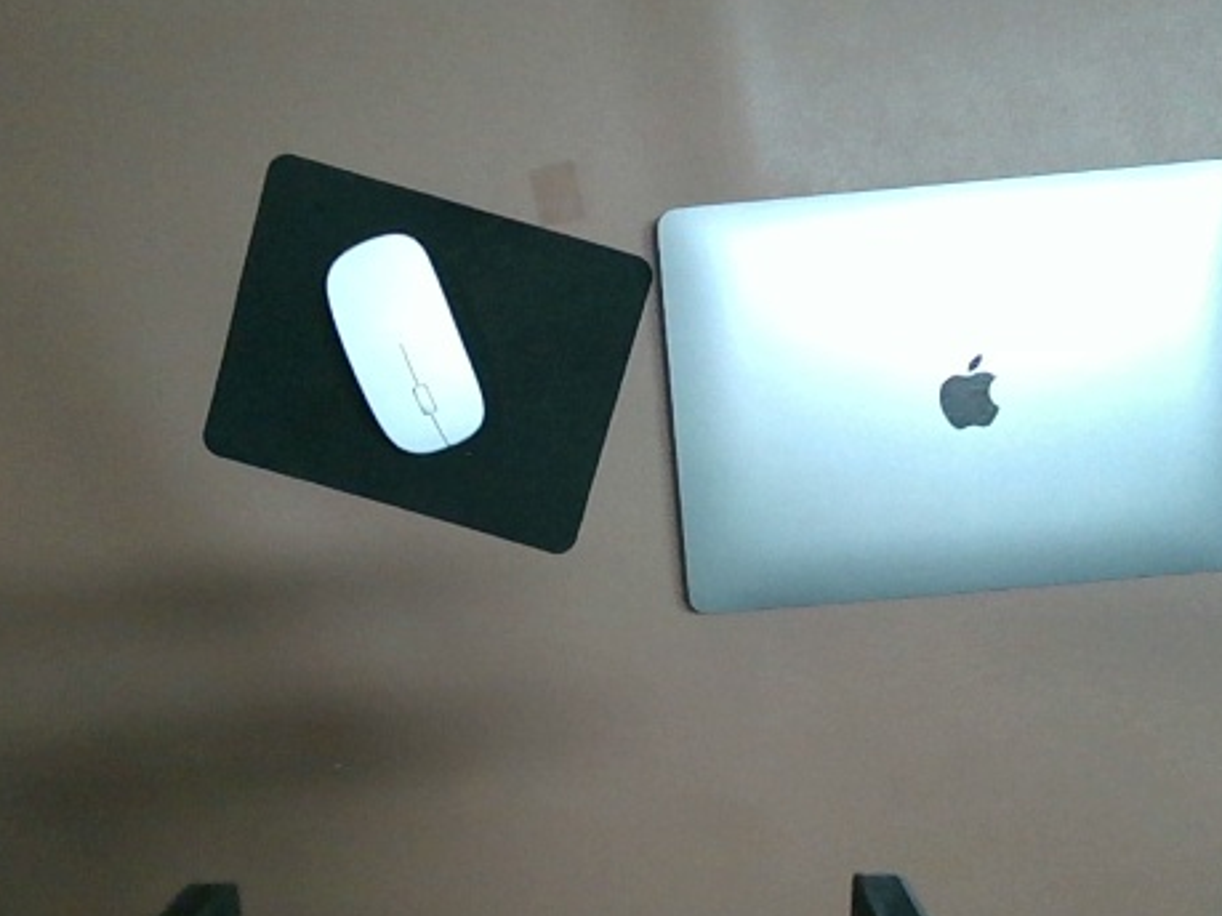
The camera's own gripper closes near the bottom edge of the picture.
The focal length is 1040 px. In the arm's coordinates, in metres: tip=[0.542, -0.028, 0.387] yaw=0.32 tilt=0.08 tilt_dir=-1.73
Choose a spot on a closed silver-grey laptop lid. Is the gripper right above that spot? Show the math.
Closed silver-grey laptop lid: at (970, 384)
Where the gripper would land: (625, 514)
Gap right in the picture ≈ 0.179 m
Gap up in the picture ≈ 0.066 m
Picture right, in the arm's axes = (cos(yaw), sin(yaw)) = (cos(0.32), sin(0.32)) = (0.949, 0.315)
Picture up, in the arm's axes = (-sin(yaw), cos(yaw)) = (-0.315, 0.949)
Move = gap right × picture right + gap up × picture up = 0.179 × (0.949, 0.315) + 0.066 × (-0.315, 0.949) = (0.149, 0.119) m
Target = tip + move = (0.542, -0.028) + (0.149, 0.119) = (0.691, 0.091) m
Length of the move = √(0.149² + 0.119²) = 0.191 m
Lined up (within 0.02 m)? 0.191 ≥ 0.02, so no
